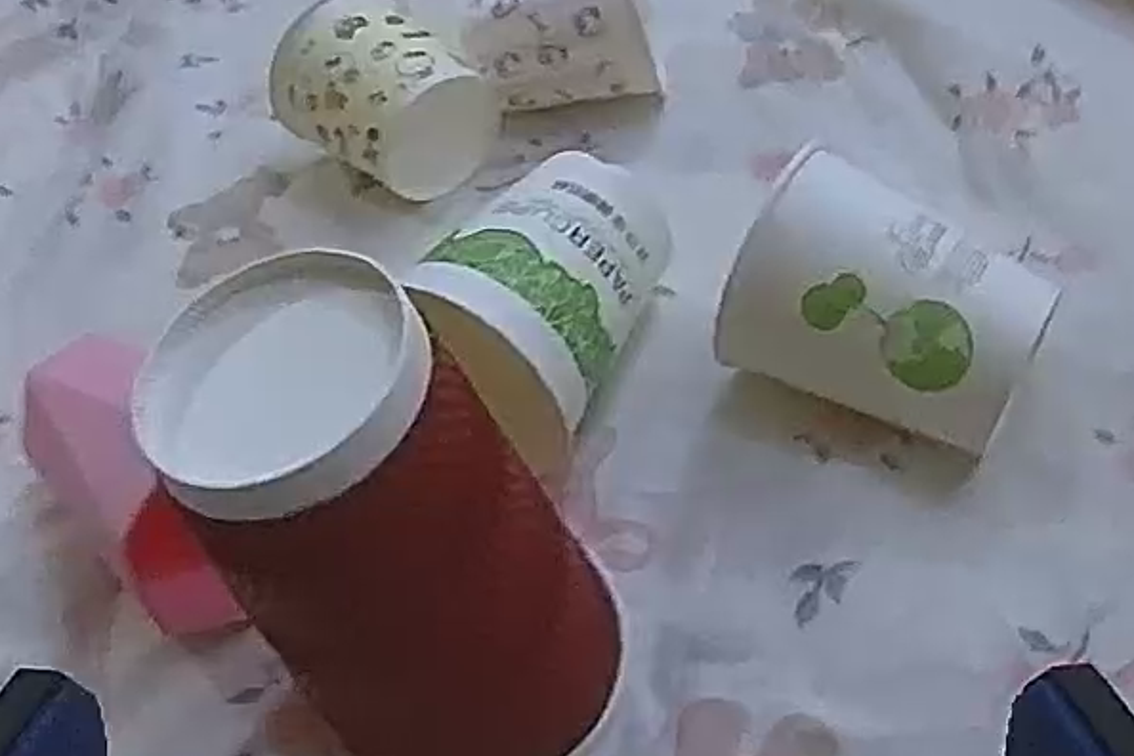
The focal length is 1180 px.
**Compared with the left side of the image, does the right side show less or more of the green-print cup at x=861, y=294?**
more

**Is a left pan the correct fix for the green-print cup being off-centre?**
no

